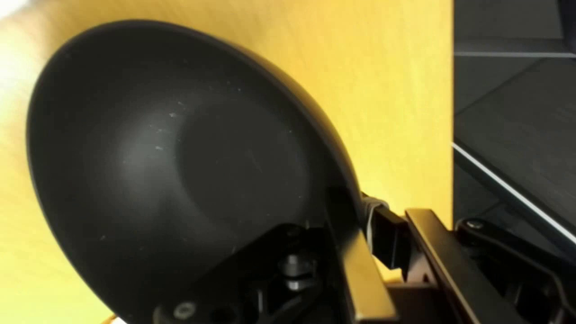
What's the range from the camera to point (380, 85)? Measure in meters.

Roughly 0.291 m from the viewpoint.

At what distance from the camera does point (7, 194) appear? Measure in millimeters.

Roughly 221 mm from the viewpoint.

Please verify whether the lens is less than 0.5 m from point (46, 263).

yes

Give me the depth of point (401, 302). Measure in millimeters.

The depth is 87 mm.

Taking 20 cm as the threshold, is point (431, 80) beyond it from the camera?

yes

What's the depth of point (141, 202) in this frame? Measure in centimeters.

20.2 cm, roughly.

